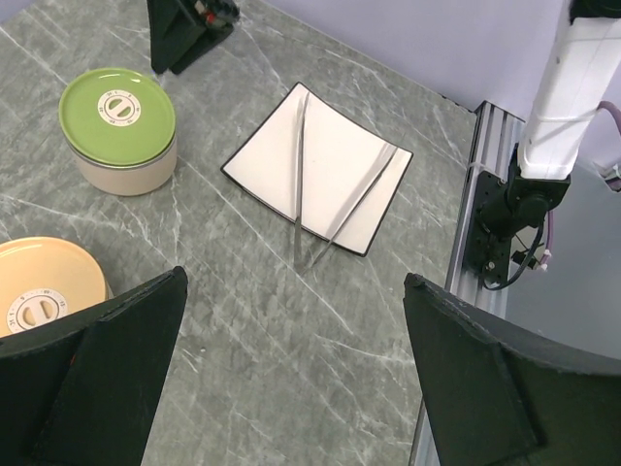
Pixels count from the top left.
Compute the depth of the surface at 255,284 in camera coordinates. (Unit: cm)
45.0 cm
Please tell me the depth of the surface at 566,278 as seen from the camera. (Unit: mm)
595 mm
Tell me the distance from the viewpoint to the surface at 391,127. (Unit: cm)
63.7 cm
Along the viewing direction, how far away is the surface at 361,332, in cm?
46.1 cm
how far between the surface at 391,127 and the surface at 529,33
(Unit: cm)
27.7 cm
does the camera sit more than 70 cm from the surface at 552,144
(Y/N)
N
